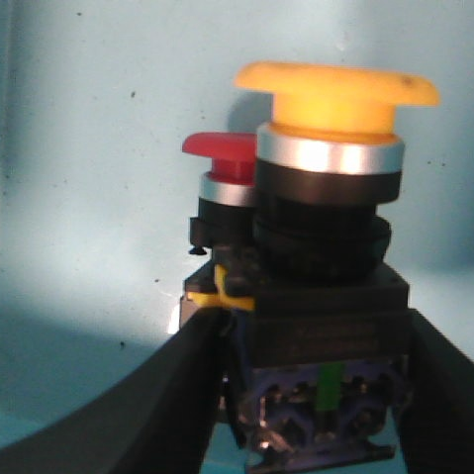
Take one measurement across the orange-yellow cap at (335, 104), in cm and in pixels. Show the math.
Real size ≈ 1.3 cm
Edges: (333, 137), (339, 66)
Apparent size = √((339 - 333)² + (137 - 66)²) = 71 px
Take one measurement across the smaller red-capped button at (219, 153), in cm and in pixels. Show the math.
Real size ≈ 1.1 cm
Edges: (219, 133), (219, 180)
Apparent size = 180 - 133 = 47 px
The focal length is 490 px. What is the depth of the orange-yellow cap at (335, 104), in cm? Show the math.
Distance = focal length × real size / apparent size = 490 × 1.3 / 71 = 9.0 cm
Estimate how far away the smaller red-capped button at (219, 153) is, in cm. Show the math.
Distance = focal length × real size / apparent size = 490 × 1.1 / 47 = 11.5 cm
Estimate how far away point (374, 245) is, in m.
0.10
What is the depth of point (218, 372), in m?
0.08
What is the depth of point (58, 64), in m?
0.17
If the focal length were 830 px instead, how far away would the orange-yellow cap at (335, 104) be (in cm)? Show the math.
Distance = focal length × real size / apparent size = 830 × 1.3 / 71 = 15.2 cm
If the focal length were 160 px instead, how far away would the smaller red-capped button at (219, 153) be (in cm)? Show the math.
Distance = focal length × real size / apparent size = 160 × 1.1 / 47 = 3.7 cm
